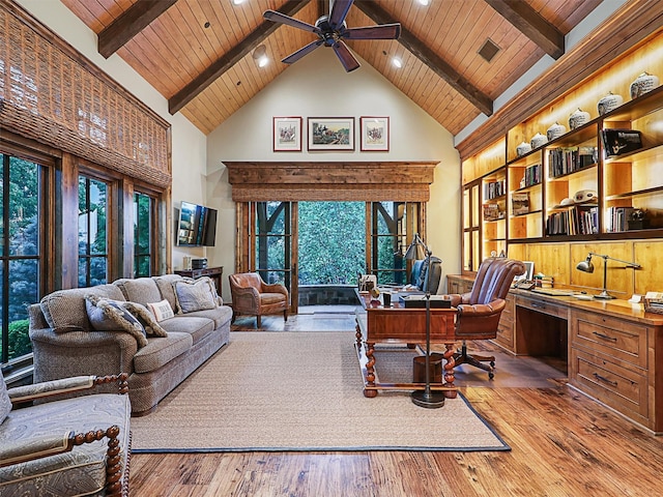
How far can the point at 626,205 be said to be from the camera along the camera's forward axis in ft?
11.4

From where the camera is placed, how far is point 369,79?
721 centimetres

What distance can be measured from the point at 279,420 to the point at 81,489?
4.89 feet

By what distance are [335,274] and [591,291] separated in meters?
6.21

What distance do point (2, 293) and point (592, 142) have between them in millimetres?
5563

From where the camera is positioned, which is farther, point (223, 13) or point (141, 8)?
point (223, 13)

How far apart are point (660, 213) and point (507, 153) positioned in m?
2.52

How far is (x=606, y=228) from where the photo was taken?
136 inches

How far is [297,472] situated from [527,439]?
1.48 m

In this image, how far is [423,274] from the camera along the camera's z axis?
5.48 m

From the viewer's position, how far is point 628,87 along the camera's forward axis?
3.55 meters

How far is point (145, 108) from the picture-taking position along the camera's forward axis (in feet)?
16.1

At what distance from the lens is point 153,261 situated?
553cm

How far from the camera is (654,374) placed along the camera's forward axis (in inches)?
99.0

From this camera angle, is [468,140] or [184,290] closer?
[184,290]

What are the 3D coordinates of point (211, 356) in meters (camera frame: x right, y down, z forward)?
(-1.35, 1.22, 4.39)

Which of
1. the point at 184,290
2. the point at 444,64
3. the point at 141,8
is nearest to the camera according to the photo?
the point at 141,8

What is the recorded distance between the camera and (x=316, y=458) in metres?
2.28

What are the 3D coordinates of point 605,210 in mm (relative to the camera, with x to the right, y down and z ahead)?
(2441, -337, 3475)

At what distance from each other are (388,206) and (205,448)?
18.4 feet

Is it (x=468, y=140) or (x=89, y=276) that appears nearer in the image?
(x=89, y=276)

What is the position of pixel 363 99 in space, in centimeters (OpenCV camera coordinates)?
(58, -275, 721)

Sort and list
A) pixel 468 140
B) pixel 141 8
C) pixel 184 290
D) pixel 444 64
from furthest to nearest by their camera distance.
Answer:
pixel 468 140, pixel 444 64, pixel 184 290, pixel 141 8
